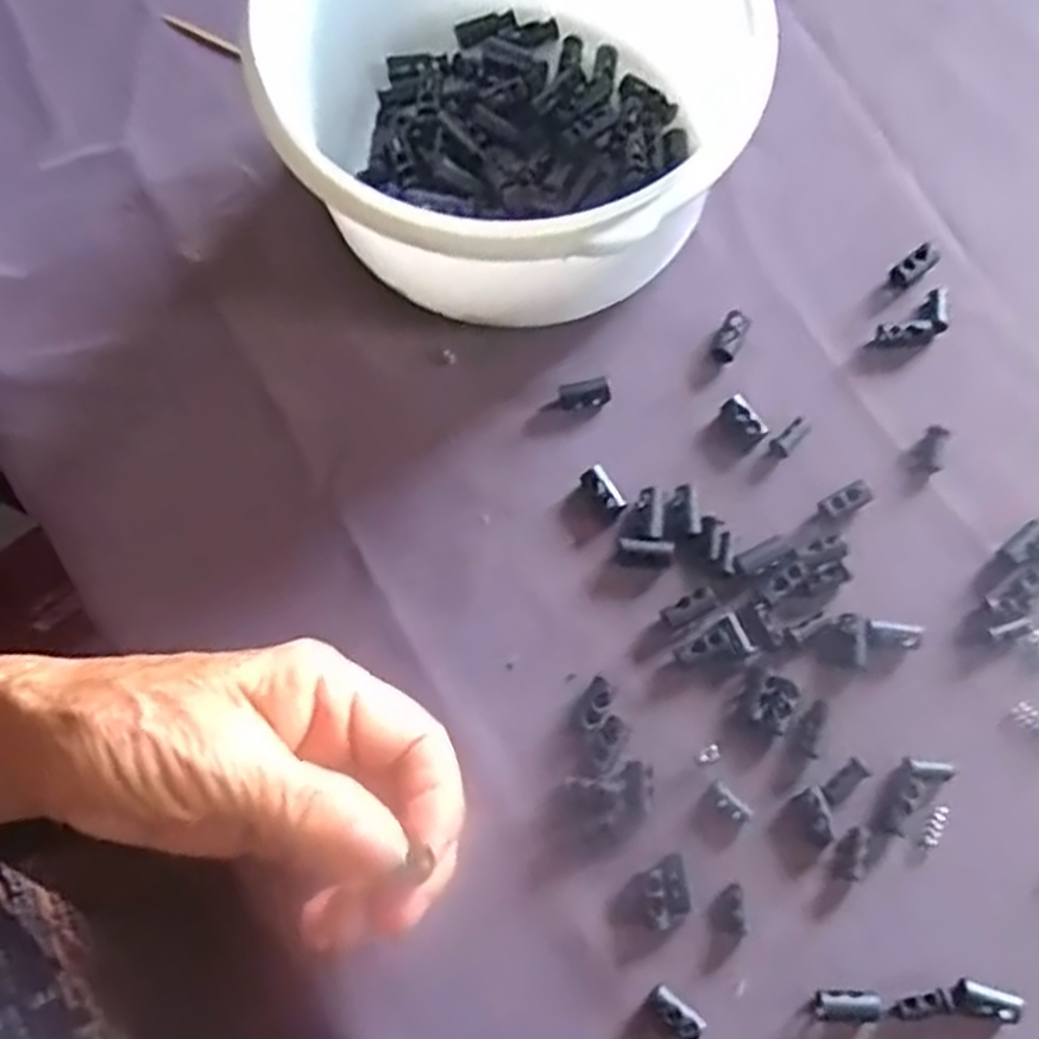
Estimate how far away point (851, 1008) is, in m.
0.28
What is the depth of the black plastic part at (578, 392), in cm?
33.6
